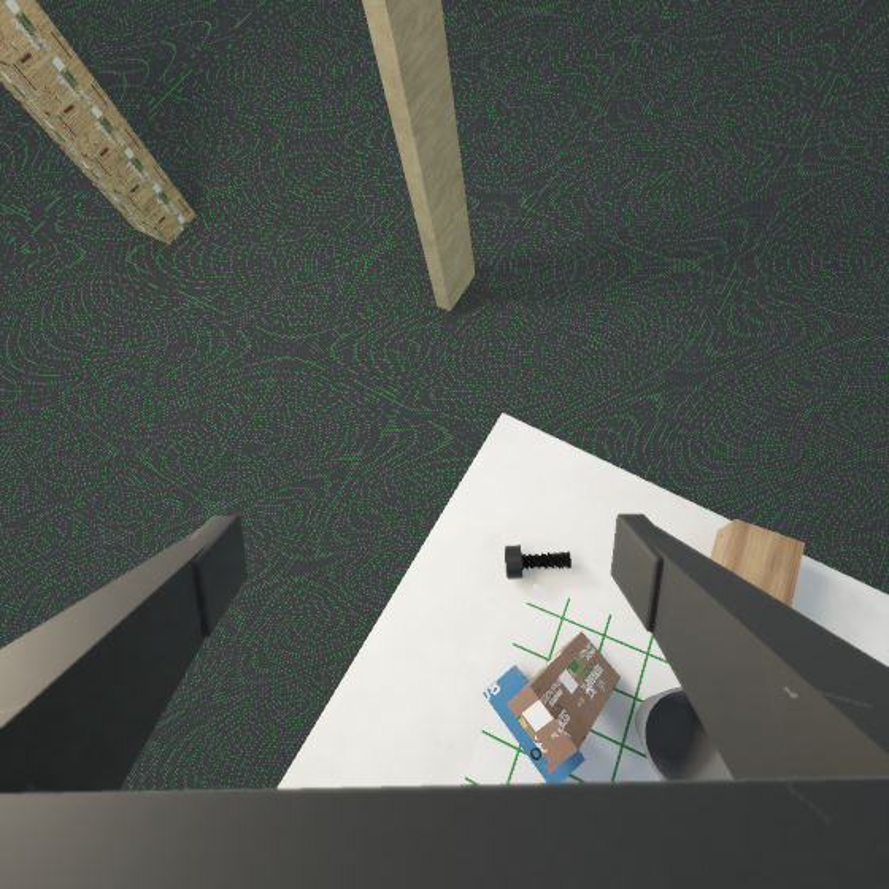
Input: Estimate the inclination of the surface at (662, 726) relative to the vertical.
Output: around 90 deg
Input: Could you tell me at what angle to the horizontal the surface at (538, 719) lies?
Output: around 30 deg
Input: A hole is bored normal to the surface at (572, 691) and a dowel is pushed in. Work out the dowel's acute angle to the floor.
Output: around 30 deg
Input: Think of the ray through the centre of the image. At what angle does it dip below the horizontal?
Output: around 67 deg
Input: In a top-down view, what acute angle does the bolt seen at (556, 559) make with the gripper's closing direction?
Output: around 0 deg
